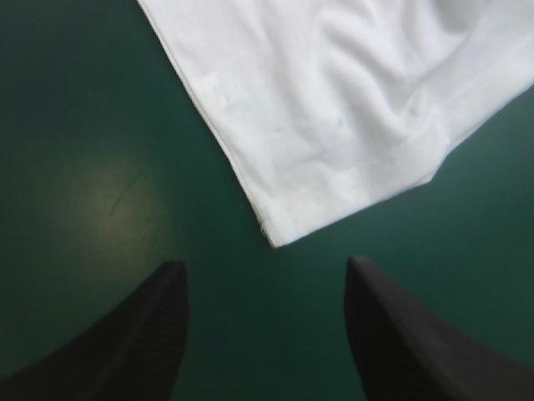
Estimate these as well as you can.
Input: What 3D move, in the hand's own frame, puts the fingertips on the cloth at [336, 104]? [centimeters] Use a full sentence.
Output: In the gripper's own frame, the offset from the fingertips to the cloth at [336, 104] is 3.8 centimeters to the right, 3.2 centimeters up and 11.8 centimeters forward.
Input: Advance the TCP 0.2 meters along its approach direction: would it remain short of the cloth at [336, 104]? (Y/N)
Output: N.
